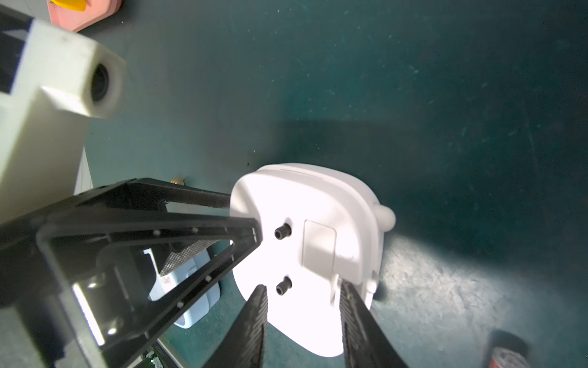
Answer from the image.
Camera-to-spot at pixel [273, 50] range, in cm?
14.4 cm
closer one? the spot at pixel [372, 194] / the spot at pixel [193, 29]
the spot at pixel [372, 194]
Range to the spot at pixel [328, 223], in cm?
9.4 cm
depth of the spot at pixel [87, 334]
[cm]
7.9 cm
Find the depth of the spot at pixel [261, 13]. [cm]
14.5 cm
